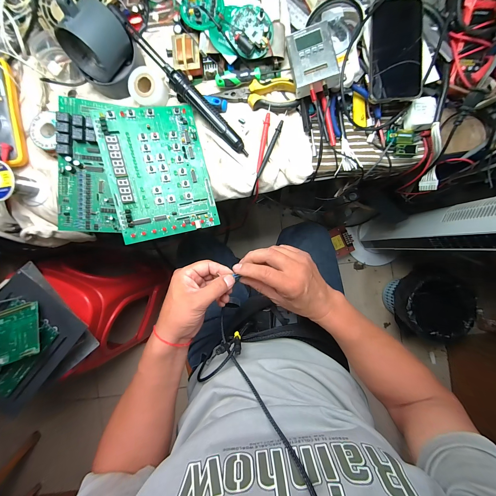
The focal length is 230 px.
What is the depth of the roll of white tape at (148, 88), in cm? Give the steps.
Endpoints: (128, 88), (168, 88)
Actual size ~ 7.2 cm
Size in the image = 168 - 128 = 40 px
Distance from the camera = focal length * actual size / size in the image = 230 * 7.2 / 40 = 41.4 cm
